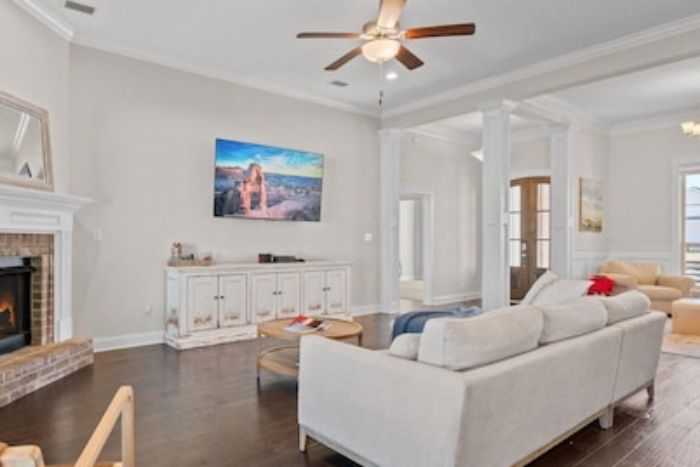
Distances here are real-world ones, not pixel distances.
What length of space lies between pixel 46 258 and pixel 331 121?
4.31 metres

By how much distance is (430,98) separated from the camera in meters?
6.72

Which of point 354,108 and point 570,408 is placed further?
point 354,108

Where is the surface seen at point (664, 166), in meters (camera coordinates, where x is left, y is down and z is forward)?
(-4.99, -1.09, 8.47)

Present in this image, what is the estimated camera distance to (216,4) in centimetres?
386

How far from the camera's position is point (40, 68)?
12.0 ft

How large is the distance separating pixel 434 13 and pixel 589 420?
3.36 meters

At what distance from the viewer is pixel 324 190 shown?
6.68 metres

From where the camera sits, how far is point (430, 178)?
857cm

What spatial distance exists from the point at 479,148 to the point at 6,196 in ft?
26.7

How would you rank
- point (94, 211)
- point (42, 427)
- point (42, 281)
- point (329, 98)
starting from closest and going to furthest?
point (42, 427) < point (42, 281) < point (94, 211) < point (329, 98)

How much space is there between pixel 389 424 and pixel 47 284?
3.22m

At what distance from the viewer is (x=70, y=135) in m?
4.13

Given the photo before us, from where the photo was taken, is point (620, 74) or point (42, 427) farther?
point (620, 74)

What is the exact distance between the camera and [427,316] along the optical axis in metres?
3.99

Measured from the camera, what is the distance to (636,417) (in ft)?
11.2

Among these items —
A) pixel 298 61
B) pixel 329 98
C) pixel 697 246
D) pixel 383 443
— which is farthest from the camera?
pixel 697 246

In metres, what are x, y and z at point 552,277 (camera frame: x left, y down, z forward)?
(-1.84, 0.42, 4.69)

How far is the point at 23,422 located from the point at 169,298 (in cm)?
226

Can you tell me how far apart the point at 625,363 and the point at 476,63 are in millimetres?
3612

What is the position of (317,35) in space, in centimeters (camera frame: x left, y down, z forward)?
(26, -147, 343)

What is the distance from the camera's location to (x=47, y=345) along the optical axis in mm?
3527

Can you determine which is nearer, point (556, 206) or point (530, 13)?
point (530, 13)
